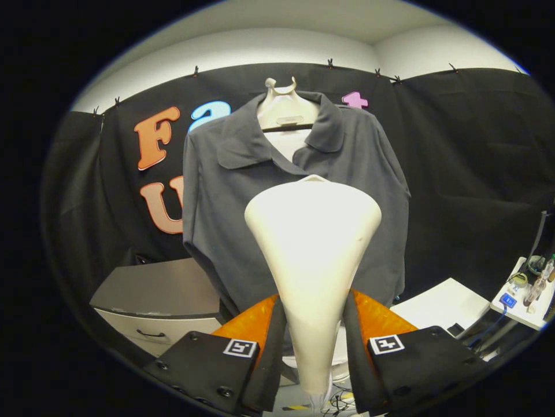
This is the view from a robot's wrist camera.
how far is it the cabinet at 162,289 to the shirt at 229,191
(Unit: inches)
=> 16.1 inches
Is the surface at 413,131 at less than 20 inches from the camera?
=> no
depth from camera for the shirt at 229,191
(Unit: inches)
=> 12.8 inches
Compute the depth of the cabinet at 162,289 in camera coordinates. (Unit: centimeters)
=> 43.0 centimeters
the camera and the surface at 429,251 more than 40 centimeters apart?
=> yes
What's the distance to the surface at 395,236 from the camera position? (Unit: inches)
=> 13.6 inches
